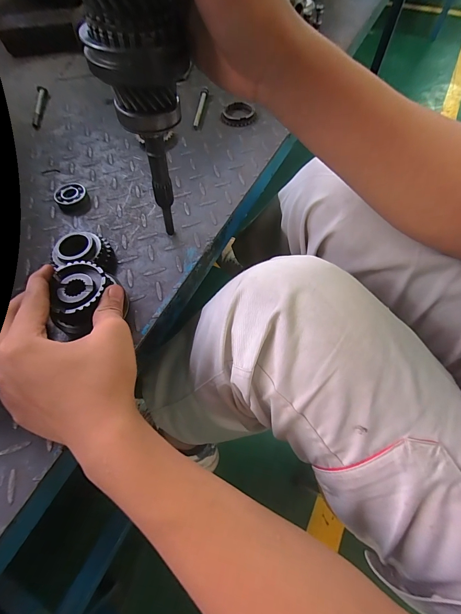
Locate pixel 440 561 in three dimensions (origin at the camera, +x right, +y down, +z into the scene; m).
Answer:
(0.165, 0.200, 0.230)

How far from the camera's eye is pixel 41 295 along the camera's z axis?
240mm

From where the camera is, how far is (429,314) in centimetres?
32.1

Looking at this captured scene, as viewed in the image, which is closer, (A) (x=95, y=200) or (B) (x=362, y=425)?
(B) (x=362, y=425)

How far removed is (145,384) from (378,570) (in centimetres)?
36.0

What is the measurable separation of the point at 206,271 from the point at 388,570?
0.36 meters

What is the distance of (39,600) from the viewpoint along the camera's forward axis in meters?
0.51

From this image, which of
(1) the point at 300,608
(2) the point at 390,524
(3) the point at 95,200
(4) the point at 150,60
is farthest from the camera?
(3) the point at 95,200

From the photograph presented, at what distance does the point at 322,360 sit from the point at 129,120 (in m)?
0.23

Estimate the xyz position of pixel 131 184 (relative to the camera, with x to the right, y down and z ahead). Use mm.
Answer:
(-135, -168, 401)

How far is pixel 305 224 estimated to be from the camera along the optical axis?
340 millimetres

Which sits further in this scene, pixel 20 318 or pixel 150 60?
pixel 20 318

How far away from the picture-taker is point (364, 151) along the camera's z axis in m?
0.22

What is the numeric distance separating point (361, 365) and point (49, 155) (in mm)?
504

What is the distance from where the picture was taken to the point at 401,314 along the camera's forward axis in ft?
1.08

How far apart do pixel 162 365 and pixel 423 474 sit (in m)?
0.32

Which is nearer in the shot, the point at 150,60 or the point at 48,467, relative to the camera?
the point at 150,60

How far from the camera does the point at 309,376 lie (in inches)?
8.84

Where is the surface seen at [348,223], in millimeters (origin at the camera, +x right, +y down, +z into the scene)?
(119, -84, 295)

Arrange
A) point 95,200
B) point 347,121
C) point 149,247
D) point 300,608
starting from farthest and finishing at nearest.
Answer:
point 95,200, point 149,247, point 347,121, point 300,608

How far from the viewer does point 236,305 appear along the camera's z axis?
0.26m

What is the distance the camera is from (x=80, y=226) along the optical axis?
365 mm

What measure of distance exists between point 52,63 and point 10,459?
723 mm
